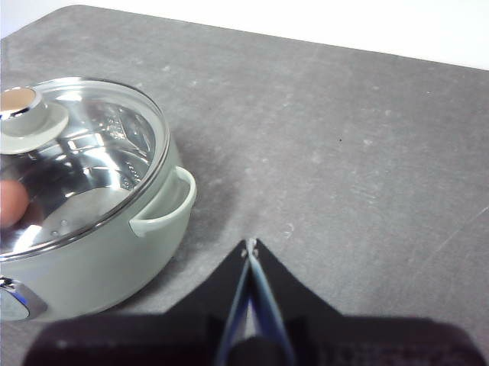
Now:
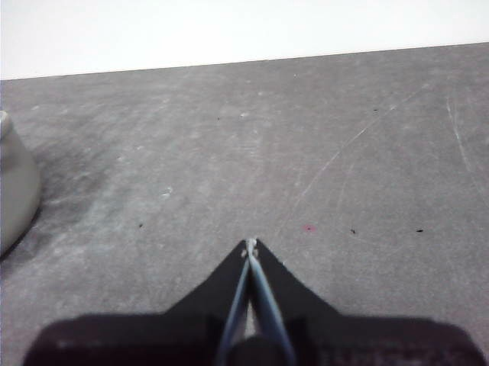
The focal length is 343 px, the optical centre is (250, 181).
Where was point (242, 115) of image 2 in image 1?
[365, 142]
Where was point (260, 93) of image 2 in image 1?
[387, 112]
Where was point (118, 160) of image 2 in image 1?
[246, 172]
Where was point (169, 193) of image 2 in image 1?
[291, 231]
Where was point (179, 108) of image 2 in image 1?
[302, 112]
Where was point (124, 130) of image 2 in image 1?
[250, 130]
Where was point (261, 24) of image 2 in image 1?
[408, 18]
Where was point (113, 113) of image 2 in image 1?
[239, 100]
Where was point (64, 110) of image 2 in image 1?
[193, 82]
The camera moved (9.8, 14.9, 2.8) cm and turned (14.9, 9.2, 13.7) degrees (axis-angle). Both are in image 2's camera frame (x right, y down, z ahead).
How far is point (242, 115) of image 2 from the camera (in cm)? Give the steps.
In image 1: (365, 142)
Lens distortion: small
Without the rotation = (365, 142) rotated by (-14.9, -9.2, -13.7) degrees = (305, 212)
Parallax in y = 212 - 115 = 97 px
Pixels from centre = 212 - 181 = 31 px
Depth = (focal length * move down - pixels from centre * move ahead) / parallax = (343 * 14.9 - 31 * 2.8) / 97 = (5110.7 - 86.8) / 97 = 5023.9 / 97 = 51.8 cm
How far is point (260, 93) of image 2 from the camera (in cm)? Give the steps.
In image 1: (387, 112)
Lens distortion: small
Without the rotation = (387, 112) rotated by (-14.9, -9.2, -13.7) degrees = (316, 181)
Parallax in y = 181 - 93 = 88 px
Pixels from centre = 181 - 181 = 0 px
Depth = (focal length * move down - pixels from centre * move ahead) / parallax = (343 * 14.9 - 0 * 2.8) / 88 = (5110.7 - 0) / 88 = 5110.7 / 88 = 58.1 cm
